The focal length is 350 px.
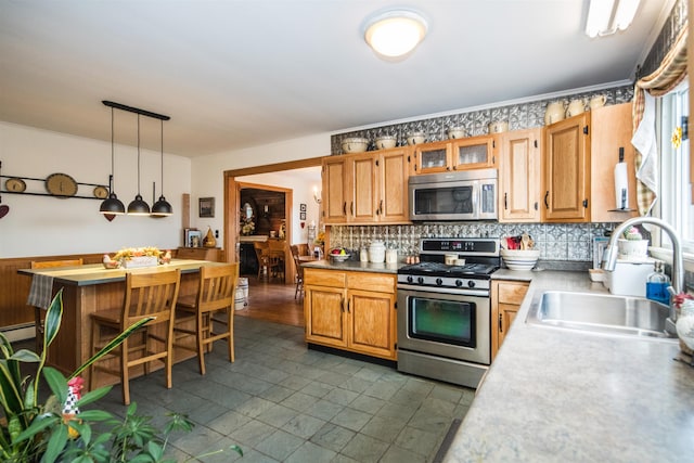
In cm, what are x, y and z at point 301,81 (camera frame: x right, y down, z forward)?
(-36, -120, 278)

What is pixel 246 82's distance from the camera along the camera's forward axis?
9.17 ft

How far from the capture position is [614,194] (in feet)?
7.48

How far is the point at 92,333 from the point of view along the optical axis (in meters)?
2.72

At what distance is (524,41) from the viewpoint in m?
2.20

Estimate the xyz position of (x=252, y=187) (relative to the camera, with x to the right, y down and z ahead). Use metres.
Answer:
(-1.83, -0.86, 6.70)

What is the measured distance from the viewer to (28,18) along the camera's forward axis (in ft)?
6.37

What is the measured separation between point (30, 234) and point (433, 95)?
468 centimetres

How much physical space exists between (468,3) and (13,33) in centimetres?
265

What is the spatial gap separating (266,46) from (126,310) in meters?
2.06

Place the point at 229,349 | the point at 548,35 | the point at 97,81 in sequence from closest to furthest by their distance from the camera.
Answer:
the point at 548,35, the point at 97,81, the point at 229,349

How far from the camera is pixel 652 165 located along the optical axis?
6.83ft

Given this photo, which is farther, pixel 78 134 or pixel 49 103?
pixel 78 134

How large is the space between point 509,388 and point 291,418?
1868 mm

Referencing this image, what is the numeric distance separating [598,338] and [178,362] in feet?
10.9

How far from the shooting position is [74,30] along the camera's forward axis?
2062 mm

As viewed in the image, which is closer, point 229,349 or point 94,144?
point 229,349

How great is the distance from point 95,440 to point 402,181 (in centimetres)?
301

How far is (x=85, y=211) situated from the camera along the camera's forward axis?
4.48 meters

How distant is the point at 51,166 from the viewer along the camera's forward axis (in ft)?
13.7

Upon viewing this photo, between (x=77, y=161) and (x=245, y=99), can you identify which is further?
(x=77, y=161)

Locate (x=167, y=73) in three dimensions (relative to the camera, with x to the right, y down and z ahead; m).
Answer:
(-1.36, -1.20, 2.62)

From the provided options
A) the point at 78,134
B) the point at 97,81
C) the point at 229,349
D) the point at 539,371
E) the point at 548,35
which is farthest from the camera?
the point at 78,134
